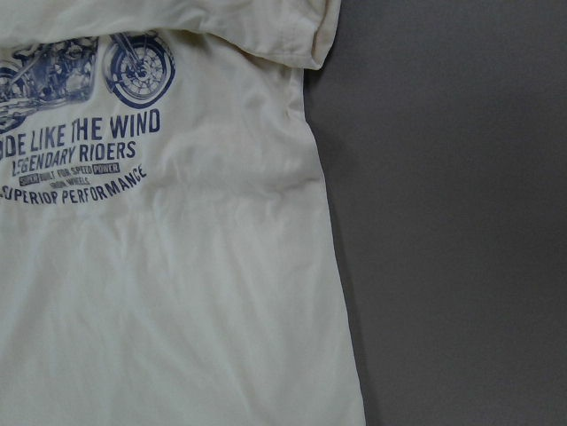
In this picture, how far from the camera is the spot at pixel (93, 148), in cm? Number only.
29.6
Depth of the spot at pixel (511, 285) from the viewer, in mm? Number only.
248
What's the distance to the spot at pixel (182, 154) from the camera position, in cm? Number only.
28.4
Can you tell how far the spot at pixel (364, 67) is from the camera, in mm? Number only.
258
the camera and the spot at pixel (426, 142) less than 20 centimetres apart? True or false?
False.
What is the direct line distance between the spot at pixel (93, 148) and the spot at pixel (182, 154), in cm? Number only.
6.8
